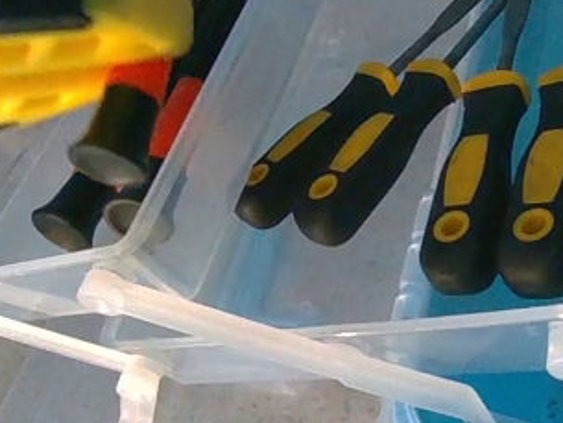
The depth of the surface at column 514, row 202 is 148 millimeters.
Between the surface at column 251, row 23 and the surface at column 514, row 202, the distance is 87 millimeters.
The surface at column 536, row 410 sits 204 millimeters from the camera.
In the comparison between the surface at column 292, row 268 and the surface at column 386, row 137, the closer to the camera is the surface at column 386, row 137.
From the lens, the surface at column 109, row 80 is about 154 millimeters away.
